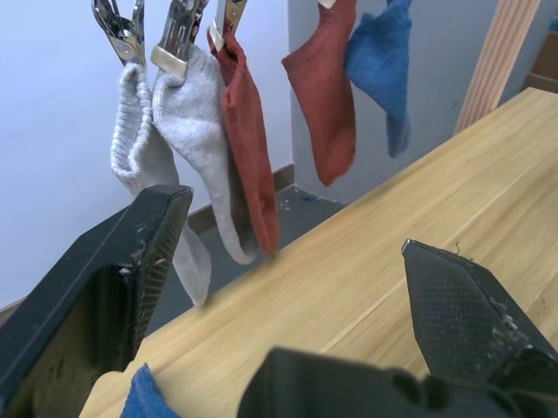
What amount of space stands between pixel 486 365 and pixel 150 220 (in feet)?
0.248

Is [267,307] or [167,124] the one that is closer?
[167,124]

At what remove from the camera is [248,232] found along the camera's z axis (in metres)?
0.273

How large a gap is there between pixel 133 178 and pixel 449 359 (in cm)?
14.9

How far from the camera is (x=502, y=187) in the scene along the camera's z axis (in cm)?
34.3

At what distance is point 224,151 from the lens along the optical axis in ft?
0.716

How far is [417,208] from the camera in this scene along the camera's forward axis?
0.355m

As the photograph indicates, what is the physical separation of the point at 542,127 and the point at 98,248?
1.597 feet

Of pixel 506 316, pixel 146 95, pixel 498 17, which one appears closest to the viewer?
pixel 506 316

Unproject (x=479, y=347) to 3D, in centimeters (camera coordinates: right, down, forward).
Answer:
(4.2, 2.9, 7.1)

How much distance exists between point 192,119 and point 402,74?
191 millimetres

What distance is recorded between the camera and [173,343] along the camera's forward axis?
284 mm

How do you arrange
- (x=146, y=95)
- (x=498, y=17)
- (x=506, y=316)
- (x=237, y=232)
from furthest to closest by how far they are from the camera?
(x=498, y=17), (x=237, y=232), (x=146, y=95), (x=506, y=316)

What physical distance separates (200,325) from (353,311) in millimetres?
129

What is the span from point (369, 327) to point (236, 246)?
12.3 cm

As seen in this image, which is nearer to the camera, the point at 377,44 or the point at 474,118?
the point at 377,44

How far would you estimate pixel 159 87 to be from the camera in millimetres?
187

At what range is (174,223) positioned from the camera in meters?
0.084

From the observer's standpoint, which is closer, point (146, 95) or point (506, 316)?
point (506, 316)

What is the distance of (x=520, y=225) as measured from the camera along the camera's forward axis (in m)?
0.305

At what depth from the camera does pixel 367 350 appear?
25.7 centimetres

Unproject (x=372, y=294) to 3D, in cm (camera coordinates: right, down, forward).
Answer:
(7.9, 7.4, 29.0)

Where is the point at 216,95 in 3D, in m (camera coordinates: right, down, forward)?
(-0.038, -0.068, 0.209)
